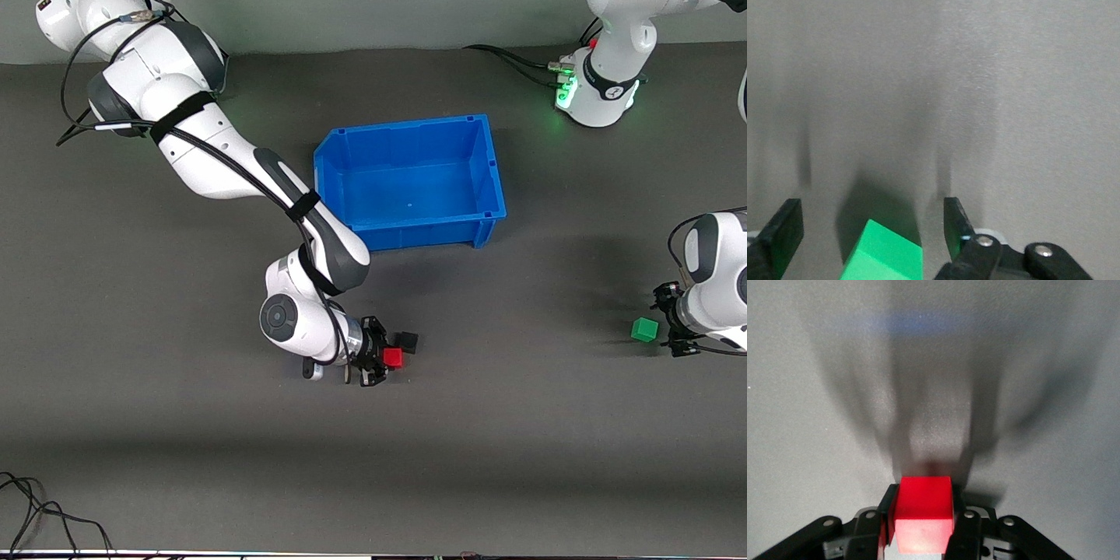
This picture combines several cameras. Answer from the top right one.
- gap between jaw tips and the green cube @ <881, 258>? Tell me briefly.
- 34 millimeters, roughly.
